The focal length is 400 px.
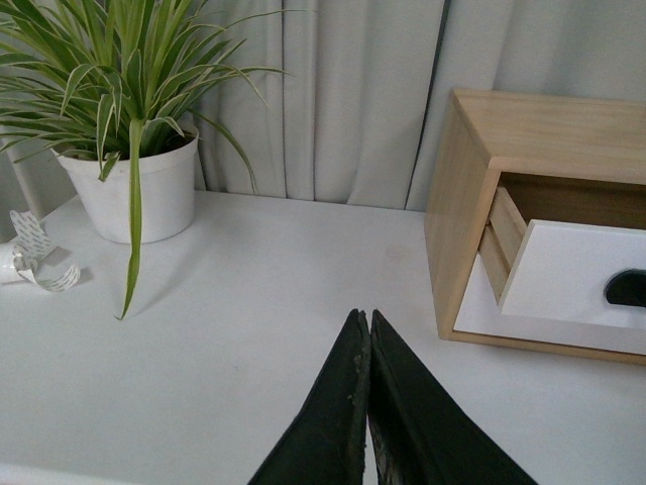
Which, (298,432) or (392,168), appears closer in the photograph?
(298,432)

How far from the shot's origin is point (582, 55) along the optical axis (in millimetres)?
524

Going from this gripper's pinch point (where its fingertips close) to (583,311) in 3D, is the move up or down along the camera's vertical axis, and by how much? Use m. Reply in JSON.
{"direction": "down", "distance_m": 0.028}

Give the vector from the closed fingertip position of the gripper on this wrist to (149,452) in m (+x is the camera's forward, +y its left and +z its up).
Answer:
(0.228, 0.153, -0.150)

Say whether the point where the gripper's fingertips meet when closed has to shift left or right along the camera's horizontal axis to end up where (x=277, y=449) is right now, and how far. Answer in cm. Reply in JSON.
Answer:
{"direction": "left", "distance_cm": 1.7}

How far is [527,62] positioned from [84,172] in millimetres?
597

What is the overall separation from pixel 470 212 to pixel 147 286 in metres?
0.388

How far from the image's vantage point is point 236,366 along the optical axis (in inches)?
16.00

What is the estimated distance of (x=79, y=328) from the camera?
44.0cm

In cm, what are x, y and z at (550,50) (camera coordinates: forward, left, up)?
(53.1, -30.3, 26.4)

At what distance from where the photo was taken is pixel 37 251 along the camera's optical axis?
1.765 ft

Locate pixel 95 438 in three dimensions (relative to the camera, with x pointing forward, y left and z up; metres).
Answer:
(0.338, 0.193, -0.161)

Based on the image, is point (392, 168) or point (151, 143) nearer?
point (151, 143)

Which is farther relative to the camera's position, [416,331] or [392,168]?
[392,168]

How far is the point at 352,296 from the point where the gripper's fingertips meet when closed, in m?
0.404

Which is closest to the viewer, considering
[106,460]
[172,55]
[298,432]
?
[298,432]

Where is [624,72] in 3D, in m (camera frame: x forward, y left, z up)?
(0.520, -0.393, 0.229)

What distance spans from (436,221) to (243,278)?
0.267m

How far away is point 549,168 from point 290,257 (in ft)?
1.124

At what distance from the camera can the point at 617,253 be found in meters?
0.265

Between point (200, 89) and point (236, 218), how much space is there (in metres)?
0.199

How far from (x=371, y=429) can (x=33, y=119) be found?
0.566 meters

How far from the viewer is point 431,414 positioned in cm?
6.5

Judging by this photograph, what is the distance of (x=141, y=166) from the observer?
497 mm

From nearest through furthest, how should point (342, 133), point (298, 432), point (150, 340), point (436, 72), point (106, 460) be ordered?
1. point (298, 432)
2. point (106, 460)
3. point (150, 340)
4. point (436, 72)
5. point (342, 133)

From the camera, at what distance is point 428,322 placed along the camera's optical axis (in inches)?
18.33

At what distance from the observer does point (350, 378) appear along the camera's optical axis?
0.073 m
